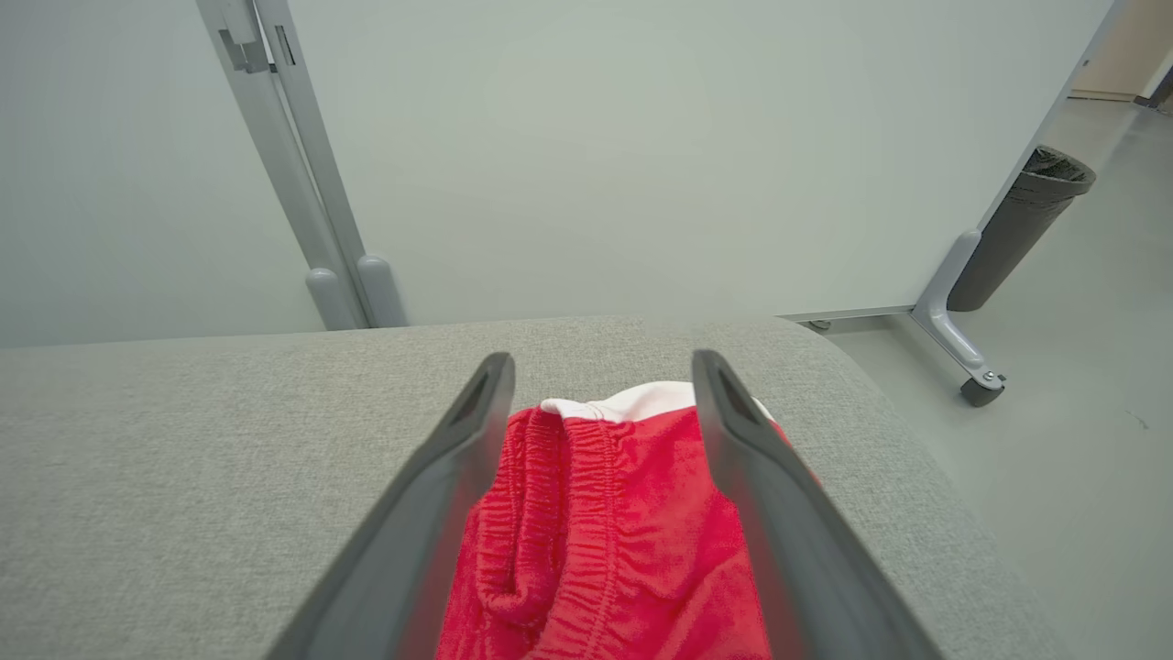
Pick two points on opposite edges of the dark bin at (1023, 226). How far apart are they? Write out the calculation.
Real span ≈ 29.9 cm
Endpoints: (968, 310), (1070, 156)
Span in the image = √((1070 - 968)² + (310 - 156)²) = 185 px
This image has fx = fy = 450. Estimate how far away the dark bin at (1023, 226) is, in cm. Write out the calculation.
Distance from the camera = focal length × real span / span in the image = 450 × 29.9 / 185 = 72.7 cm
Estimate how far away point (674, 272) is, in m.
0.647
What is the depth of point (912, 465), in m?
0.237
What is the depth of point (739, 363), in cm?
29.1
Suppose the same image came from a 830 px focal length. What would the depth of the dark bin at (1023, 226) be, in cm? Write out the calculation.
Distance from the camera = focal length × real span / span in the image = 830 × 29.9 / 185 = 134.1 cm
